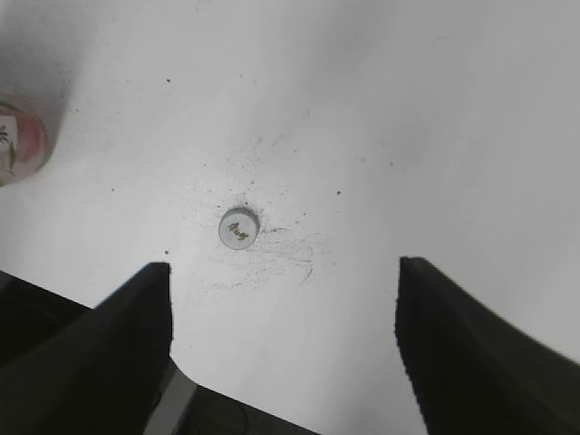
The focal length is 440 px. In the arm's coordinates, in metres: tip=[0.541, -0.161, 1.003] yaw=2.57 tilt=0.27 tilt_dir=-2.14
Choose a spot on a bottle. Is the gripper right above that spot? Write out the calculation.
Bottle: pixel (23, 136)
Going straight down, the gripper lands at: (282, 188)
Offset right in the image: about -0.162 m
Offset up in the image: about 0.038 m
Image right, in the arm's axes = (cos(yaw), sin(yaw)) = (cos(2.57), sin(2.57)) = (-0.841, 0.541)
Image up, in the arm's axes = (-sin(yaw), cos(yaw)) = (-0.541, -0.841)
Move = offset right * image right + offset up * image up = -0.162 * (-0.841, 0.541) + 0.038 * (-0.541, -0.841) = (0.116, -0.120) m
New position = tip + move = (0.541, -0.161) + (0.116, -0.120) = (0.657, -0.281) m
Length of the move = sqrt(0.116^2 + (-0.120)^2) = 0.167 m
Lined up (within 0.02 m)? 0.167 >= 0.02, so no
